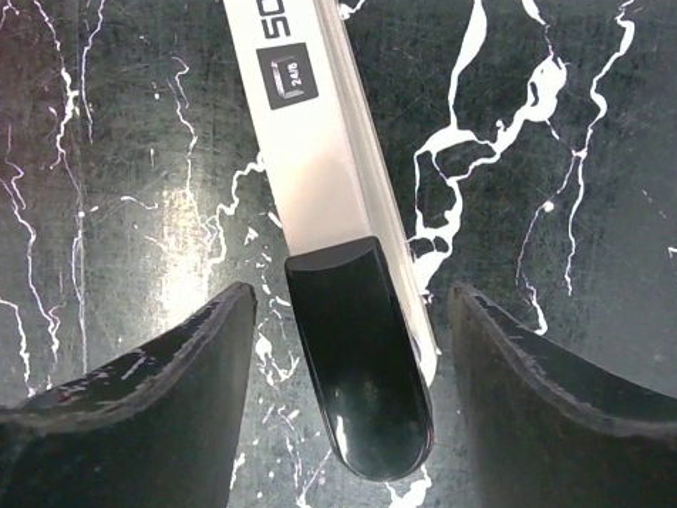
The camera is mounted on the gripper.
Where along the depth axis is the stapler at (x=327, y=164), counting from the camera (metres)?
I'd say 0.141 metres.
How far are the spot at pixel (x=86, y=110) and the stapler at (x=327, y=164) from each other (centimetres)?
Just about 10.0 centimetres.
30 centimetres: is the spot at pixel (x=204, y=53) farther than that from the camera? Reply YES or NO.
NO.
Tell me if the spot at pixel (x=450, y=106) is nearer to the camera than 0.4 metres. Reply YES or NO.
YES.
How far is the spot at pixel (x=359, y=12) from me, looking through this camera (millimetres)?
Its depth is about 173 millimetres.
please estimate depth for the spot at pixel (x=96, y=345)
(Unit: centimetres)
Roughly 21.2 centimetres from the viewpoint.
